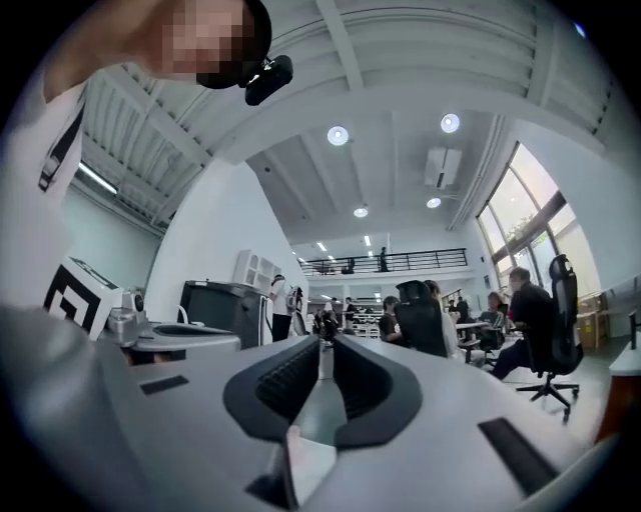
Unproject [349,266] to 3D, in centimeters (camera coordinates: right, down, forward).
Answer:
(113.6, 29.8, 689.0)

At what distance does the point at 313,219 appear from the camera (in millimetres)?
7697

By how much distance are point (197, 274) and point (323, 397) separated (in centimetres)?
217.1

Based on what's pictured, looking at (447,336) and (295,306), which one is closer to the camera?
(447,336)

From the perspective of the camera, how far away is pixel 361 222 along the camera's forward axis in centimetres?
685.4

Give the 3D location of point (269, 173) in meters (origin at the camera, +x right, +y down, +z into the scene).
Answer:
(-2.171, -3.466, 5.380)

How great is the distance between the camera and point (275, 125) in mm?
1046

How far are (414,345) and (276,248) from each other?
10.878 feet

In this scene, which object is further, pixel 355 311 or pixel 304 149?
pixel 355 311

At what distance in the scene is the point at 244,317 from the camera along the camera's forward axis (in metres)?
0.962

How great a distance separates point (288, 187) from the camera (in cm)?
596.2

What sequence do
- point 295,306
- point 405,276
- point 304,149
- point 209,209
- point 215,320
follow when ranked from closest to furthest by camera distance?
point 215,320 < point 209,209 < point 295,306 < point 304,149 < point 405,276

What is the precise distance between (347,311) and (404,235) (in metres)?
4.068

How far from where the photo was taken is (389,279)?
5.563 meters

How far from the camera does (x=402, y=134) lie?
11.067ft

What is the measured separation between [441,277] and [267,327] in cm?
597.7

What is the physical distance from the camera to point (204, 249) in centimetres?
184.1

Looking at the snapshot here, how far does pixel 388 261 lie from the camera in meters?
6.219

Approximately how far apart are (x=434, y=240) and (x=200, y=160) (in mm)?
7417

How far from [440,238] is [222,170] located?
7228mm

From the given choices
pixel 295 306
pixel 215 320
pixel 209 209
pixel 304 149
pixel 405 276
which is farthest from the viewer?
pixel 405 276

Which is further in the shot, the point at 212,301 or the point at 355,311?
the point at 355,311

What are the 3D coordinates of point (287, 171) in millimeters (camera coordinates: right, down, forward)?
(-1418, -3464, 5334)
